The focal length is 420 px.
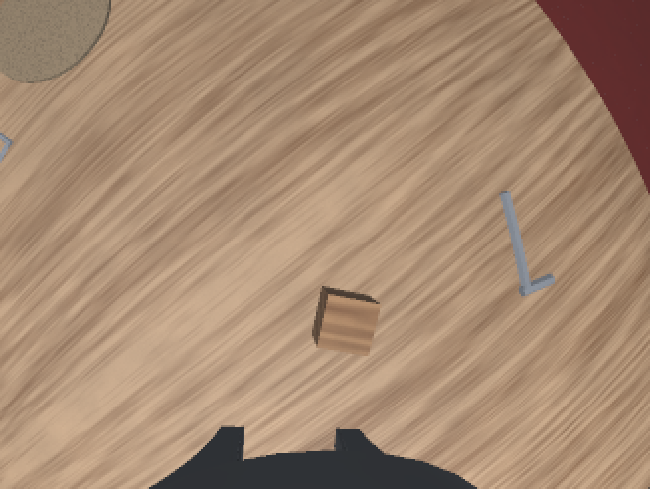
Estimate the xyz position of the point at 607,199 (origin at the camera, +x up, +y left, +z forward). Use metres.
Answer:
(0.037, -0.204, 0.259)

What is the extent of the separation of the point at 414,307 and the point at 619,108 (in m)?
1.344

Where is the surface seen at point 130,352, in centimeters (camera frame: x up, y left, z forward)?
(-6.3, 11.3, 22.3)

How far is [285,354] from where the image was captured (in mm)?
235

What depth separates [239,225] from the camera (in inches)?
8.97

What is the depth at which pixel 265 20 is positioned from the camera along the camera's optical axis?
0.224 metres

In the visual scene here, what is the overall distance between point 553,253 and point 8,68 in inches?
14.55

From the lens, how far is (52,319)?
0.215 meters

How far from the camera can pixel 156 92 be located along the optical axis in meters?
0.218

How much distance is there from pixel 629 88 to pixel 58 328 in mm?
1598

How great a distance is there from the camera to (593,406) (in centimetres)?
26.8

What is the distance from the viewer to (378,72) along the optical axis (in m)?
0.234

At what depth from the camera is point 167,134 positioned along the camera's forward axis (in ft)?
0.722
